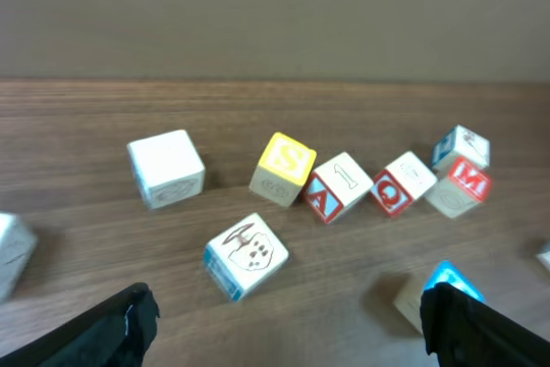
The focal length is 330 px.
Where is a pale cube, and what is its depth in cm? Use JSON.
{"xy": [167, 163], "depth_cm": 17.6}
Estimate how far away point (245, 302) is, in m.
0.184
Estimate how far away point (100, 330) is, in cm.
7.1
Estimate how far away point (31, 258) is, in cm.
16.4
